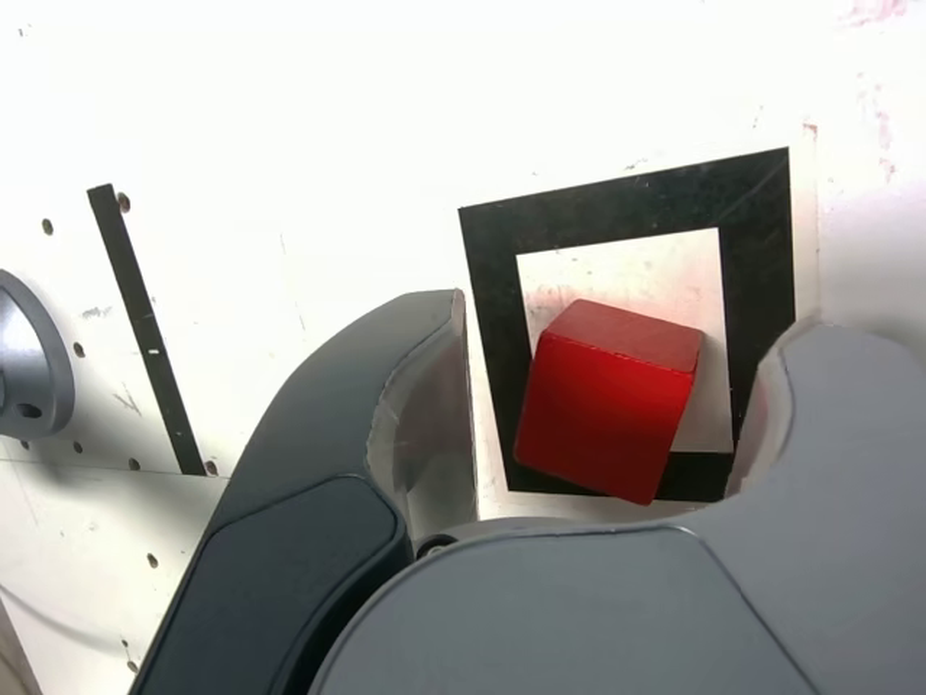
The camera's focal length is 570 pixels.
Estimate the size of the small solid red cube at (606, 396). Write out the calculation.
Real span ≈ 5.4 cm
Edges: (582, 485), (629, 311)
Apparent span = sqrt((629 - 582)^2 + (485 - 311)^2) = 180 px
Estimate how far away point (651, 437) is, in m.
0.147
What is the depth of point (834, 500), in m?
0.062
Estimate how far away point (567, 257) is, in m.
0.179
